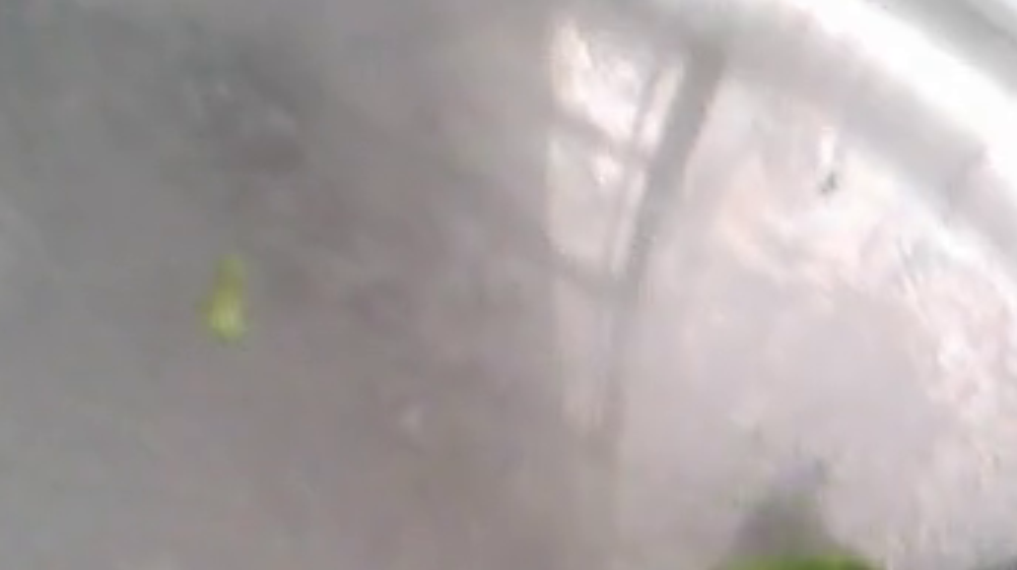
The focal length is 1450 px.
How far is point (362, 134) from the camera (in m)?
0.202
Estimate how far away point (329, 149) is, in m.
0.200
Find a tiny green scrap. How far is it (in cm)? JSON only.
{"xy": [223, 314], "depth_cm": 18.5}
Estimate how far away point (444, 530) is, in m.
0.186
